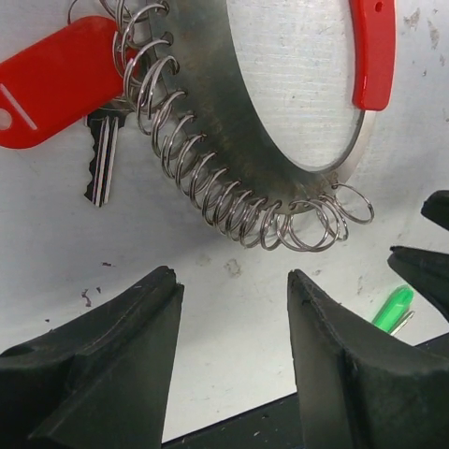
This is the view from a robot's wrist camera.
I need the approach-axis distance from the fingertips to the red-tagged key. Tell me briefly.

The red-tagged key: 1.8 cm.

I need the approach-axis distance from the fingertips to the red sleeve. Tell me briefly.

The red sleeve: 7.2 cm.

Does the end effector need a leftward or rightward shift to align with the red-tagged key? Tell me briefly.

Left.

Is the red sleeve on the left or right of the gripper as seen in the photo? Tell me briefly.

My answer: right.

